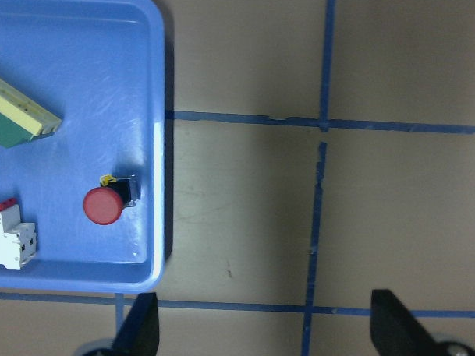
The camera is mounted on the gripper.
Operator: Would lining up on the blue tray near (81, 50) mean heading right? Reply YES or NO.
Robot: NO
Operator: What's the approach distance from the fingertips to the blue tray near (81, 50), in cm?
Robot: 25.7 centimetres
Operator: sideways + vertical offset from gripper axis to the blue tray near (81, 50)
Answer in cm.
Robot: left 18.3 centimetres, then up 16.2 centimetres
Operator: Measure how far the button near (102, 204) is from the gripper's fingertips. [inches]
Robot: 9.5 inches
